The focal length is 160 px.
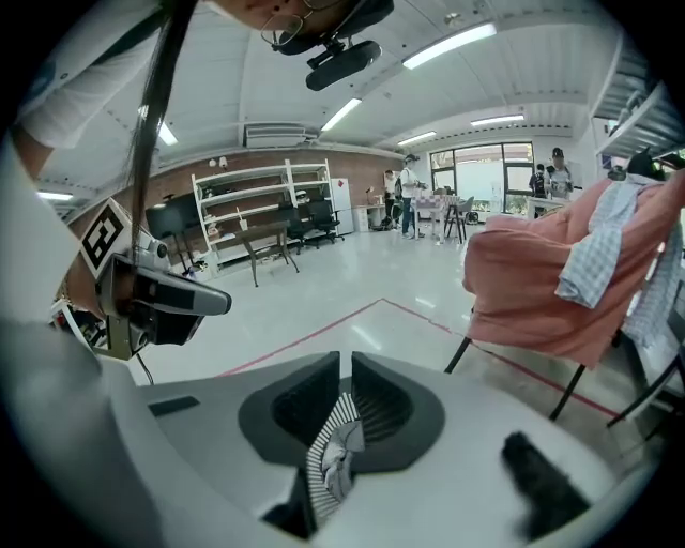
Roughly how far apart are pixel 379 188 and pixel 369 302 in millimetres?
5232

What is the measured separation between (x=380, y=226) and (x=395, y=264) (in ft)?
9.300

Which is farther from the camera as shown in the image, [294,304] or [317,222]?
[317,222]

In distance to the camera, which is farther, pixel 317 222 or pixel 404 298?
pixel 317 222

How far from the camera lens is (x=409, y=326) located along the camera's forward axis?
902mm

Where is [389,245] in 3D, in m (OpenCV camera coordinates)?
(0.703, -0.451, 2.621)

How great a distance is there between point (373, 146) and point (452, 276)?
18.042 ft

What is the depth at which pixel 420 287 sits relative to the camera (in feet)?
4.201

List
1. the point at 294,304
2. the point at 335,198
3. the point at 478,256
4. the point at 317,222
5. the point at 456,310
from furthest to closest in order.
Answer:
the point at 335,198
the point at 317,222
the point at 294,304
the point at 456,310
the point at 478,256

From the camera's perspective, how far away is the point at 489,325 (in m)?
0.407

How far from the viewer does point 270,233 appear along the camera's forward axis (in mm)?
1752

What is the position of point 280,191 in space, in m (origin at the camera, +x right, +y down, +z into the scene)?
(-1.572, -1.949, 3.453)

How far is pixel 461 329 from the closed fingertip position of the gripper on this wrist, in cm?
96.9

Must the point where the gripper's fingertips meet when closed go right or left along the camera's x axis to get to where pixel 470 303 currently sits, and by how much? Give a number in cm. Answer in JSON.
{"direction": "right", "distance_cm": 85.2}

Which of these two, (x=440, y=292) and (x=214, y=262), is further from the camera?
(x=214, y=262)

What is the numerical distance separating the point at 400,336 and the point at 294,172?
4259mm

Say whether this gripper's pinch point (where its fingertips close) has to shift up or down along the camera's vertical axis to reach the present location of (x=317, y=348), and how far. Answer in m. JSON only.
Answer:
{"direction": "down", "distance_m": 0.397}

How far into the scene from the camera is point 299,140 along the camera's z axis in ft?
10.419

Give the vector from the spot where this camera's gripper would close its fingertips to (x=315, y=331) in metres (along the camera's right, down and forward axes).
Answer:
(-0.206, 0.343, 0.934)

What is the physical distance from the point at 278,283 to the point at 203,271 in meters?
1.900

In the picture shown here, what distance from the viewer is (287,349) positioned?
3.028 ft

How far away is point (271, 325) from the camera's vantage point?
1171mm

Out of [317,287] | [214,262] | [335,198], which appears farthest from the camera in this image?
[335,198]

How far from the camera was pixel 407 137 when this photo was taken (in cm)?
401.8

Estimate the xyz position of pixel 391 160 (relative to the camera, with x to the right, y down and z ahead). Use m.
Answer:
(1.690, -4.305, 5.313)

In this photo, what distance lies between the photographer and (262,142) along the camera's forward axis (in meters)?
2.729

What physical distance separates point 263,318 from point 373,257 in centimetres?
154.7
